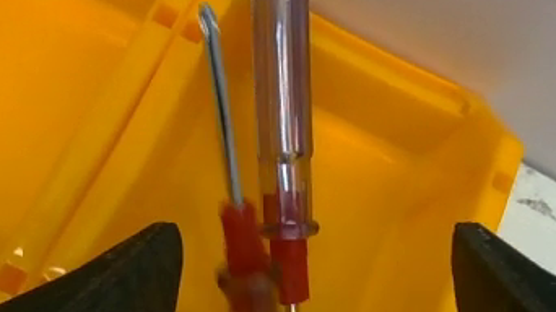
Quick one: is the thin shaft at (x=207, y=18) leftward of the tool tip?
yes
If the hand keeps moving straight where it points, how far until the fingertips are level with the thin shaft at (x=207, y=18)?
79 mm
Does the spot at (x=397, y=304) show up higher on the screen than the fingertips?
no
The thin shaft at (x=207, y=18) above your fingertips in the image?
yes
